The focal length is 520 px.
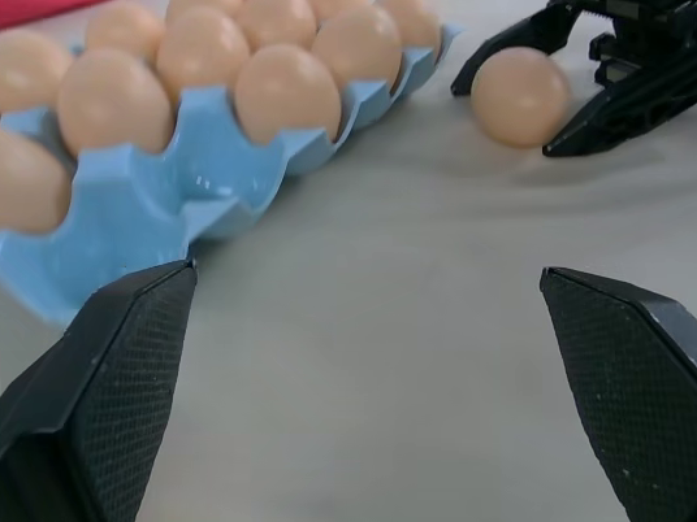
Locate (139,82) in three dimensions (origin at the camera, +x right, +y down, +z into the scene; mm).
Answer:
(-75, -64, 180)

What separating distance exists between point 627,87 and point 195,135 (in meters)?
0.18

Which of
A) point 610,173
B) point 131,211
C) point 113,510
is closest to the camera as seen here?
point 113,510

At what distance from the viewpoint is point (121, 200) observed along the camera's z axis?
160 mm

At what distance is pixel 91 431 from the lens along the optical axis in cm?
6.0

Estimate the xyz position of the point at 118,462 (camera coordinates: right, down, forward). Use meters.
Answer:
(-0.030, 0.027, 0.066)

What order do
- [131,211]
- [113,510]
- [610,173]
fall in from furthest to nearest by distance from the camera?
[610,173] > [131,211] > [113,510]

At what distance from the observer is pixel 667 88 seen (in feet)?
0.72

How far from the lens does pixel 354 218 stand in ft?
0.67

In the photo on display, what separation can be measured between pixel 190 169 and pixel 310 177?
0.06m

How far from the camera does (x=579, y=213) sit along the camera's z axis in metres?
0.20

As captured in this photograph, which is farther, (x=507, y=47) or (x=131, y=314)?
(x=507, y=47)

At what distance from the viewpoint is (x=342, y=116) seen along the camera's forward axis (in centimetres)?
20.9

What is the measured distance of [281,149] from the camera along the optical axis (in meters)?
0.18

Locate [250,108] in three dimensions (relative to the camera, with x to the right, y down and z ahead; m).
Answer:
(-0.038, -0.059, 0.195)

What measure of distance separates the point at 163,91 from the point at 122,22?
55mm

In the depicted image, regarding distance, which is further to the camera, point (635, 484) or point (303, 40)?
point (303, 40)

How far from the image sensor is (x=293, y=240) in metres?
0.20

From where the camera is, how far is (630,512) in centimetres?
7.6

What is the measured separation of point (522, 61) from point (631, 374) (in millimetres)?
187

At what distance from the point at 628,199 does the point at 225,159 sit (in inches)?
6.42

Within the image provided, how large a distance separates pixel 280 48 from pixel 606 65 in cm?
17.9

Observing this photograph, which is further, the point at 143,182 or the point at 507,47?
the point at 507,47
